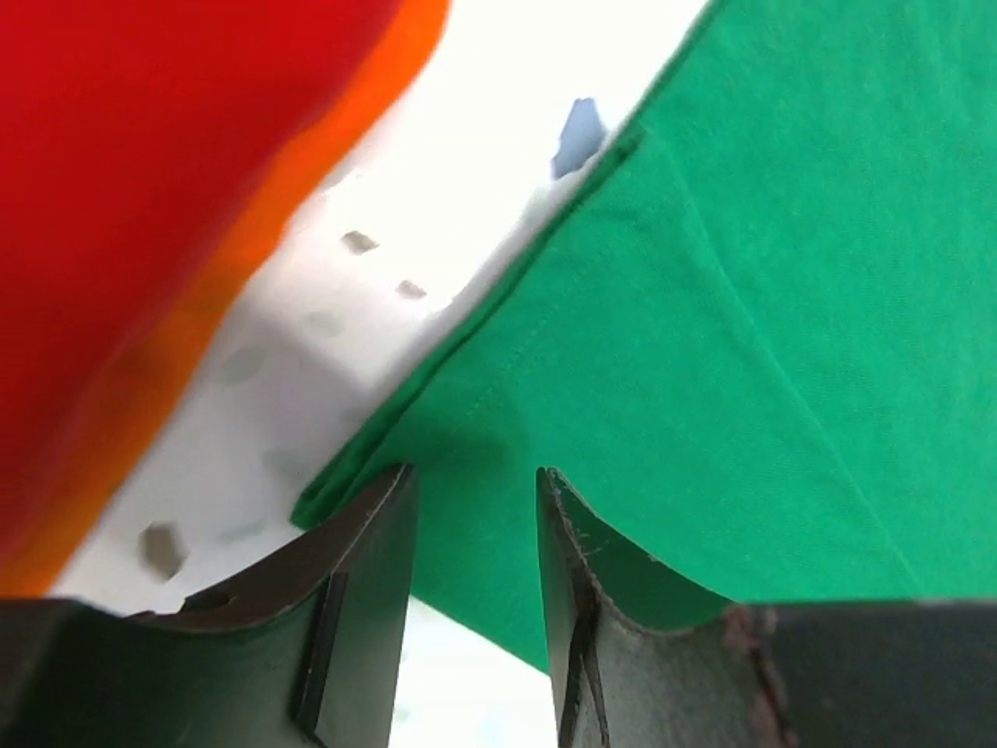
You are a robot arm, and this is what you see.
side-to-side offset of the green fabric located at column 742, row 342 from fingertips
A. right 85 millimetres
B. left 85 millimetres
A
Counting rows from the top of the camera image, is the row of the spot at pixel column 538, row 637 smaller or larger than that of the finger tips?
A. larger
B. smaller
A
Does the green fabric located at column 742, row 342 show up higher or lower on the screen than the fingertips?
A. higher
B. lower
A
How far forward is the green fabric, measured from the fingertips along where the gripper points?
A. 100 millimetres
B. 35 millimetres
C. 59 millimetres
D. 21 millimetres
C
